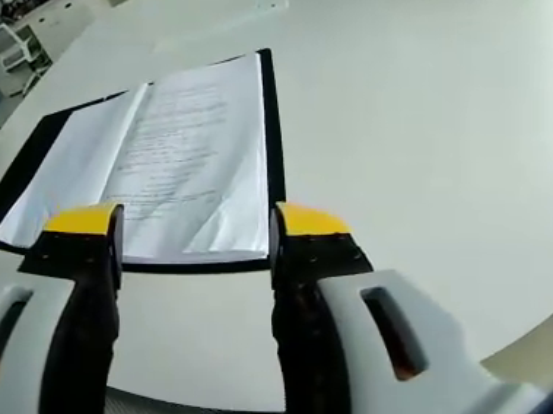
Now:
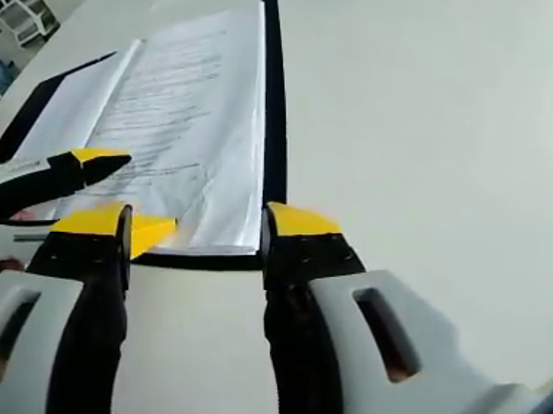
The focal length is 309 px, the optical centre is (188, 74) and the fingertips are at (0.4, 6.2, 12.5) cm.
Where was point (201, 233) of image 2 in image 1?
[219, 242]
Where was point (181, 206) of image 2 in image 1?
[200, 222]
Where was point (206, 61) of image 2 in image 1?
[213, 108]
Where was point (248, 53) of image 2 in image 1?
[250, 101]
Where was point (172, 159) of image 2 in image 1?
[191, 188]
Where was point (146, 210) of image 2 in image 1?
[171, 229]
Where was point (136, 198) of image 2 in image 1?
[161, 220]
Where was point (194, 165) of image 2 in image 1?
[210, 192]
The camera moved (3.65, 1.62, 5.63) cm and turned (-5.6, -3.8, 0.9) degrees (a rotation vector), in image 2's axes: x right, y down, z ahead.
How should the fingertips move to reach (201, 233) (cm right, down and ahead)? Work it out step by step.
Same point in image 1: (219, 242)
Lens distortion: too large to triangulate
Depth ≈ 16.5 cm
Right of the camera ≈ 0.8 cm
Down from the camera ≈ 9.4 cm
From the fingertips = (right, down, depth) − fingertips = (0.8, 9.4, 16.5) − (0.4, 6.2, 12.5) = (0.4, 3.2, 4.0) cm
Between the fingers? no
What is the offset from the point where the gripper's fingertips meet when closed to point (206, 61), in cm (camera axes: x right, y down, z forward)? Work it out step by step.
Same point in image 1: (213, 108)
Lens distortion: small
With the camera's turn undone = (213, 108) rotated by (5.6, 3.8, -0.9) degrees = (234, 77)
Parallax in x = 234 − 206 = 28 px
Pixels from centre = 234 − 188 = 46 px
Depth = (focal length × move right − pixels from centre × move ahead) ÷ parallax = (309 × 3.65 − 46 × 5.63) ÷ 28 = (1127.85 − 258.98) ÷ 28 = 868.87 ÷ 28 = 31.0 cm
Right of the camera = (x − centre x) × depth ÷ focal length = (206 − 188) × 31.0 ÷ 309 = 1.8 cm
Down from the camera = (y − centre y) × depth ÷ focal length = (61 − 74) × 31.0 ÷ 309 = -1.3 cm
From the fingertips = (right, down, depth) − fingertips = (1.8, -1.3, 31.0) − (0.4, 6.2, 12.5) = (1.4, -7.5, 18.5) cm
Between the fingers? no
